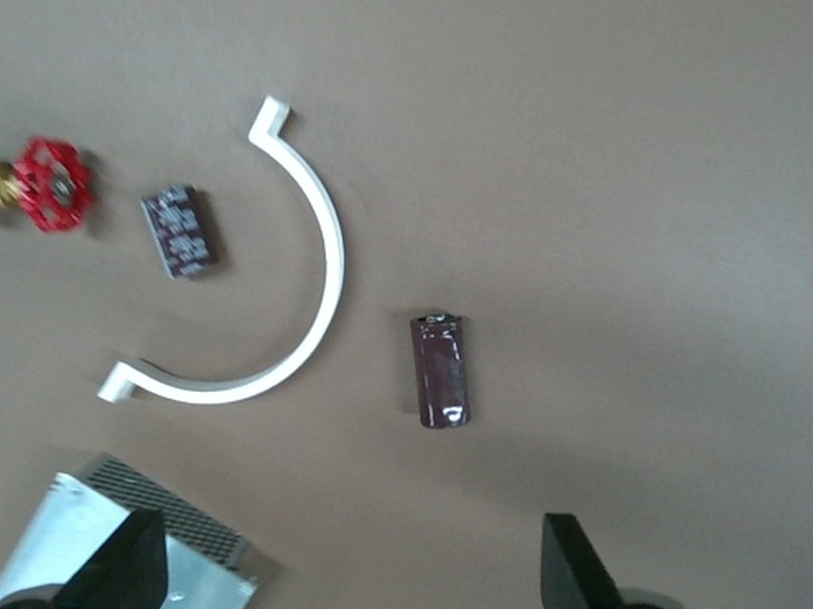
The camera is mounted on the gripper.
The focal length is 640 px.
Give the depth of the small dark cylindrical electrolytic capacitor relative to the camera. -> 35.9 cm
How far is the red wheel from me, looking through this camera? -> 33.5 cm
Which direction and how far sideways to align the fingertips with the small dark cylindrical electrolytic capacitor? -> right by 3.2 cm
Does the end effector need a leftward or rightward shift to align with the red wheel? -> left
